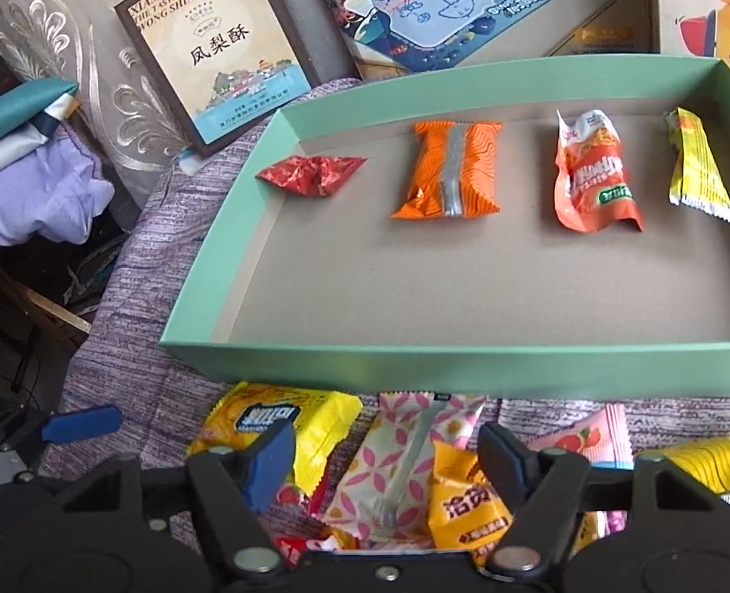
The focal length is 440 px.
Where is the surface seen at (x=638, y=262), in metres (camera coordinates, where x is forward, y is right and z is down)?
(0.218, 0.155, -0.021)

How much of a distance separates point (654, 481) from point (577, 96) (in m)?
0.312

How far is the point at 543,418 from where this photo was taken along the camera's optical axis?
0.650 ft

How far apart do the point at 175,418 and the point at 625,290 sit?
0.992ft

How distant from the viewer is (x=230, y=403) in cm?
24.6

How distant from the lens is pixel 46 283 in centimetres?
91.8

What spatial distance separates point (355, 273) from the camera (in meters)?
0.295

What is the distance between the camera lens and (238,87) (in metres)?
0.457

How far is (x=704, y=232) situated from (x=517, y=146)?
151 mm

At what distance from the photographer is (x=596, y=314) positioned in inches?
8.43

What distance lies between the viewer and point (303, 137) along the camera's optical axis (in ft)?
1.290

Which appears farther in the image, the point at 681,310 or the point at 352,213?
the point at 352,213

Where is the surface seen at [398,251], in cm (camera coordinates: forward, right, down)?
(29.1, 2.2, -3.0)

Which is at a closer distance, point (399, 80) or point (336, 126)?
point (399, 80)

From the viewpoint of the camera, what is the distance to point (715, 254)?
0.199 metres

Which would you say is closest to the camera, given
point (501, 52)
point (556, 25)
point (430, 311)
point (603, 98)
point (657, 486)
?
point (657, 486)

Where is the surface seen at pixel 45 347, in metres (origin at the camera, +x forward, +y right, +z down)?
(1.454, -1.306, 0.183)

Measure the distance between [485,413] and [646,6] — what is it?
1.286ft

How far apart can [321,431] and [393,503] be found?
53mm

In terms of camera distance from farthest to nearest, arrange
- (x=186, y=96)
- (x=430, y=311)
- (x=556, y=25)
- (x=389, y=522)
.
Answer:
(x=186, y=96)
(x=556, y=25)
(x=430, y=311)
(x=389, y=522)

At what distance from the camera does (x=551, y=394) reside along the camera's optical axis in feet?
0.638

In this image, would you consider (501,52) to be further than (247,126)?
No

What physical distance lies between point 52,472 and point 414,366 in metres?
0.357
